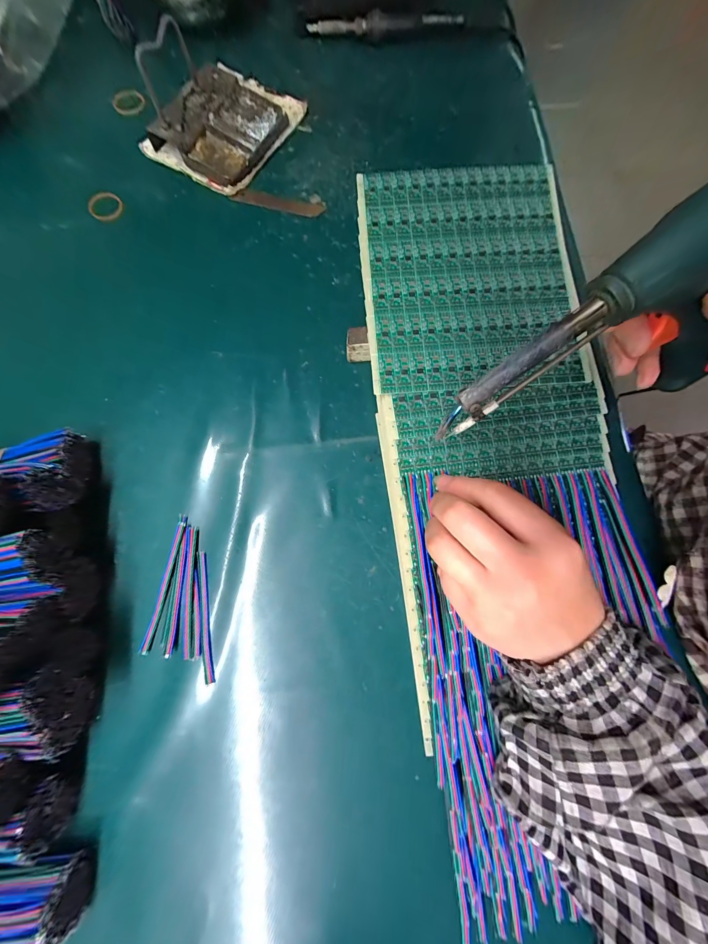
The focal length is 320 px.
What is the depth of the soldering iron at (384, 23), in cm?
37.4
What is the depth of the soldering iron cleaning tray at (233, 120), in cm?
33.7
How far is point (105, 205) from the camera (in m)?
0.32
